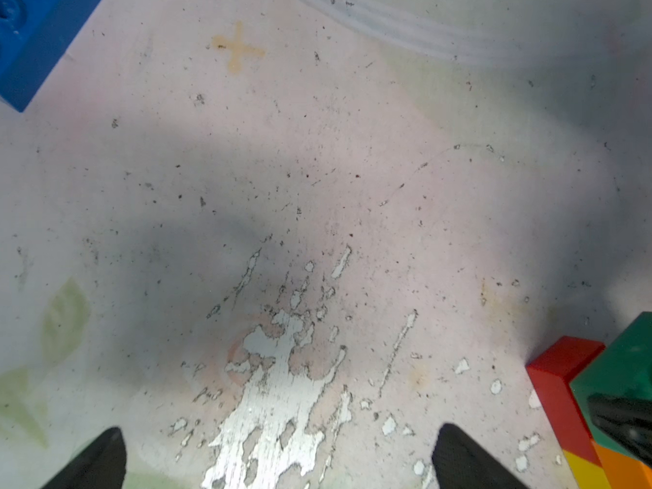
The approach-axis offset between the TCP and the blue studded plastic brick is 7.8 centimetres.
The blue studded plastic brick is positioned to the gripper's left.
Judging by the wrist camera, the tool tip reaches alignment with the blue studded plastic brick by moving up.
